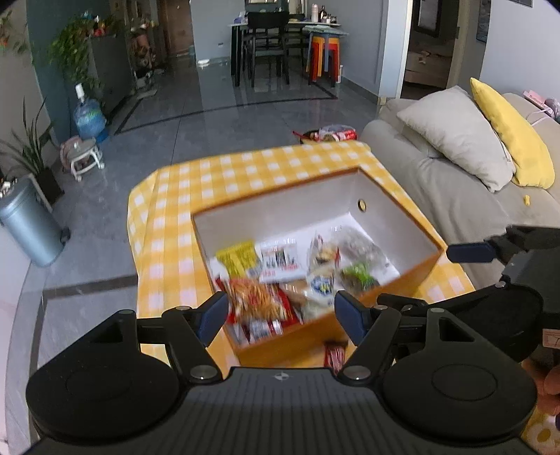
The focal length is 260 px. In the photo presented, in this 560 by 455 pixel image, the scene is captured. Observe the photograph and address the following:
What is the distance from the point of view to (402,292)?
0.326 metres

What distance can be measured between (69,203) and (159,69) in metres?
3.745

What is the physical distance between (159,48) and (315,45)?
3561 millimetres

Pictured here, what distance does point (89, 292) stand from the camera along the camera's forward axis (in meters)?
0.818

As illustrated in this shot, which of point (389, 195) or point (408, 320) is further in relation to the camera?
point (389, 195)

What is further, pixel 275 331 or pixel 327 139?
pixel 327 139

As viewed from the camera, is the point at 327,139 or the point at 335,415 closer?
the point at 335,415

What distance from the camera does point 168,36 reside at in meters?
3.776

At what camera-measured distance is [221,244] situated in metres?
0.423

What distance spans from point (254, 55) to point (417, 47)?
2.267m

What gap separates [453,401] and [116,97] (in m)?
3.184

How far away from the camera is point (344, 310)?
0.124 meters

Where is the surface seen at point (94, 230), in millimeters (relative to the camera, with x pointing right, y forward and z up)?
(-924, 1053, 18)

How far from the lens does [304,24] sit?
2175 mm

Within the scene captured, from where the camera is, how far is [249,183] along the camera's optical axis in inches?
23.04

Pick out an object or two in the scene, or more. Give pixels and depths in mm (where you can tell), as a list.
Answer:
- red packet [334,354]: 316 mm
- orange-red chip bag [256,298]: 311 mm
- beige pillow [455,137]: 619 mm
- water jug [89,117]
- metal bin [28,228]
- yellow checked cloth [224,172]: 617 mm

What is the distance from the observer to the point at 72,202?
47.93 inches

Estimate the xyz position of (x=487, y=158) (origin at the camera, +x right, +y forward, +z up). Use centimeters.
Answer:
(61.1, 57.1, 22.5)
